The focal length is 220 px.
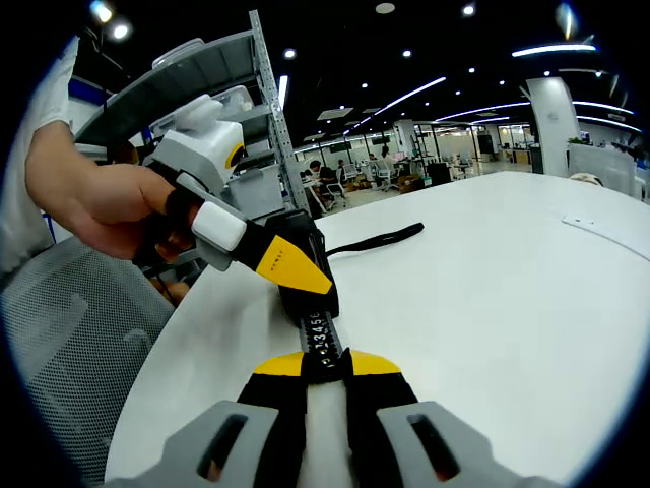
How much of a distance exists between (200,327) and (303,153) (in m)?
5.999

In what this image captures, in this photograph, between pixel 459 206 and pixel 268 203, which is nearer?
pixel 459 206

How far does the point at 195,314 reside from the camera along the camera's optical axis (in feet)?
0.756

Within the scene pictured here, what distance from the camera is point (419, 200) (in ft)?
1.509

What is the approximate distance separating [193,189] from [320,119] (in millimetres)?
6002

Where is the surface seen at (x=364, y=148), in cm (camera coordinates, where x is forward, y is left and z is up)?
(541.4, -99.4, 286.1)

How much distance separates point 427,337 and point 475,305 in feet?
0.155

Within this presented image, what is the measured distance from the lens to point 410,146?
5.106 meters

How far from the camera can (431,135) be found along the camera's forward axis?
4.937 m

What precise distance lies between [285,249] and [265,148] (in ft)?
7.428

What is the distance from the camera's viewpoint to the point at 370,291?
18.8cm

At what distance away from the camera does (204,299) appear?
26.8 cm

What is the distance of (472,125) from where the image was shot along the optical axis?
4.415m

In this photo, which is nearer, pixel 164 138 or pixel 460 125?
pixel 164 138

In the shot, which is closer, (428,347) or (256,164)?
(428,347)

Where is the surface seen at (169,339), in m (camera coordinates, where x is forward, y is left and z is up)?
(0.185, 0.185, -0.100)

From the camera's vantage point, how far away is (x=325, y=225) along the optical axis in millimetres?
459
